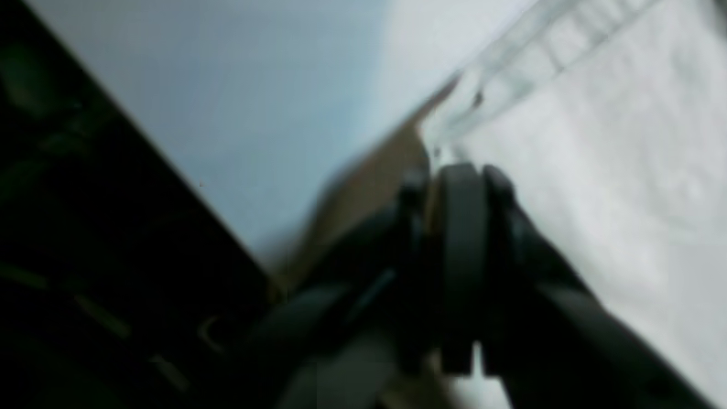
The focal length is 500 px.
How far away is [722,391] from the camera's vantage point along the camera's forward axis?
0.143 metres

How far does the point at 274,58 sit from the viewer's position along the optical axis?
0.150 meters

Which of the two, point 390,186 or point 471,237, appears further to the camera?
point 390,186

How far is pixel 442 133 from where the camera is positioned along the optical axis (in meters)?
0.151

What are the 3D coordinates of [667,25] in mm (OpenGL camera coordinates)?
(106, 63, -162)

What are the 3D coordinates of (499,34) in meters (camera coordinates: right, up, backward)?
(0.044, 0.055, -0.158)

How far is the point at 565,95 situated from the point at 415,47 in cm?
5.1

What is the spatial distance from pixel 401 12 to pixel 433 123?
0.036m

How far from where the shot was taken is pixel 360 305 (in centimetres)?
7.9

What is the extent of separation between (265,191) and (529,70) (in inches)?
3.55

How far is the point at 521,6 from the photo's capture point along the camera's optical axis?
0.160 metres

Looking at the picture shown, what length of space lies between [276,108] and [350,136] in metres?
0.022

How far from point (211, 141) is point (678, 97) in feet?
0.495

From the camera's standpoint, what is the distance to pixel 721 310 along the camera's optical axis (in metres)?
0.148

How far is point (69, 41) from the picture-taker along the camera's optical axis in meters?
0.147

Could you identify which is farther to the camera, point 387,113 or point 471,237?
point 387,113

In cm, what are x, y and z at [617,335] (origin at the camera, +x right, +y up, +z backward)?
(3.6, -1.8, -6.5)

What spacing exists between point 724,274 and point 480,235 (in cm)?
11.3

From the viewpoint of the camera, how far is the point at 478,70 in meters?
0.155

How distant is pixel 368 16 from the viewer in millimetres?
155
